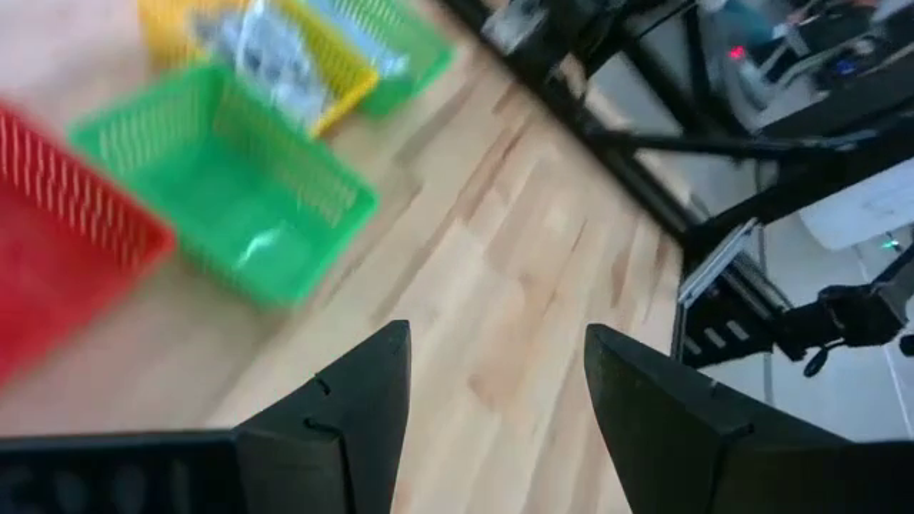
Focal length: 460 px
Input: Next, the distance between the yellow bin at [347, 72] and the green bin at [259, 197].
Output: 14.3 cm.
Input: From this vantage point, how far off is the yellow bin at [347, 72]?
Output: 40.7 cm.
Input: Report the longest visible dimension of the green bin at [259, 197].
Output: 15.1 cm.
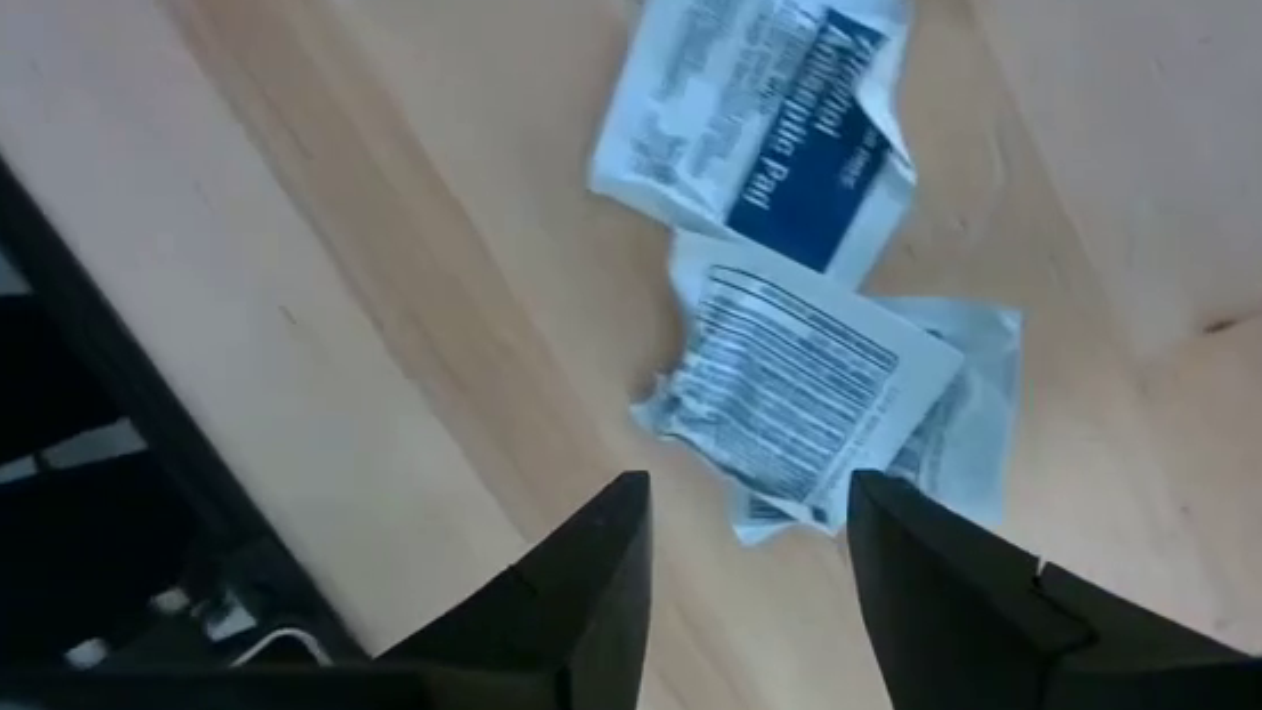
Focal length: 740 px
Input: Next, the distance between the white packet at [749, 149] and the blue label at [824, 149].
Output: 1.2 cm.
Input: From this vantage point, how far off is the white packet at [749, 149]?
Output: 11.6 cm.
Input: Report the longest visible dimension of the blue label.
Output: 3.4 cm.
